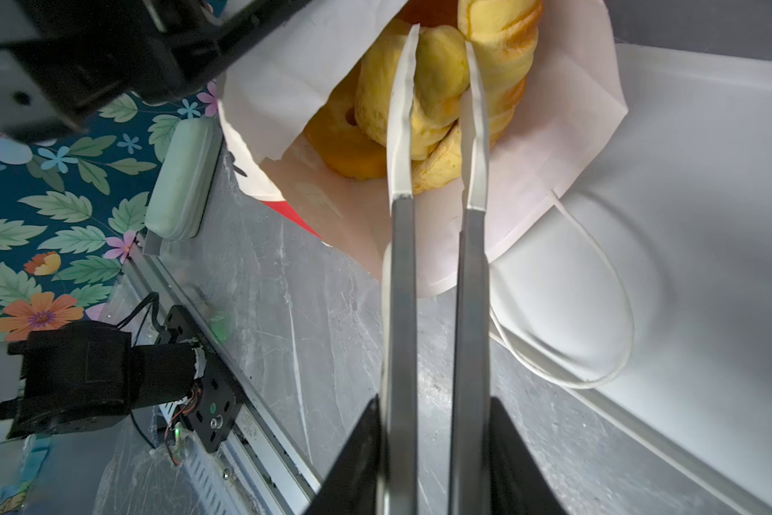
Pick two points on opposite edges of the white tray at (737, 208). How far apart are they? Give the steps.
True size ≈ 25.1 cm
Edges: (672, 50), (672, 465)
Size in the image = 465 - 50 = 415 px
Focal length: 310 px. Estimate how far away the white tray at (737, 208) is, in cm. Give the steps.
Distance = focal length * true size / size in the image = 310 * 25.1 / 415 = 18.7 cm
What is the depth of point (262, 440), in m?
0.325
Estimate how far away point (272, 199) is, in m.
0.150
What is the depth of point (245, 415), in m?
0.345
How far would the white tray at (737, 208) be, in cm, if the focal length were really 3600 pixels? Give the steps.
Distance = focal length * true size / size in the image = 3600 * 25.1 / 415 = 217.7 cm
